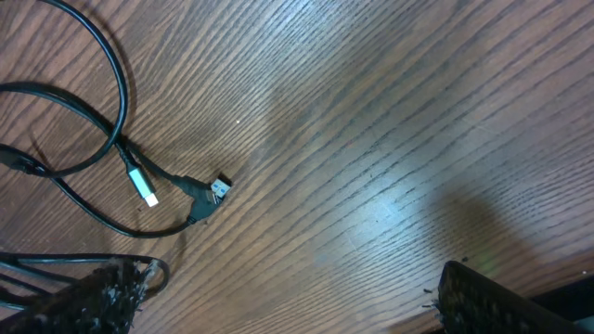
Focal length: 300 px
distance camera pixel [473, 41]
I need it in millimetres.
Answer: 157 mm
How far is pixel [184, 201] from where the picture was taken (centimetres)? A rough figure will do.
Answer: 23 cm
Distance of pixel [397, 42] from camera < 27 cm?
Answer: yes
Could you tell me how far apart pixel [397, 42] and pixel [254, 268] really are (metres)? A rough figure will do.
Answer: 0.20 m
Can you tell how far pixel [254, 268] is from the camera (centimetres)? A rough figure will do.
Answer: 25 cm
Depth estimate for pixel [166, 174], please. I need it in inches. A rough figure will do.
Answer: 9 in
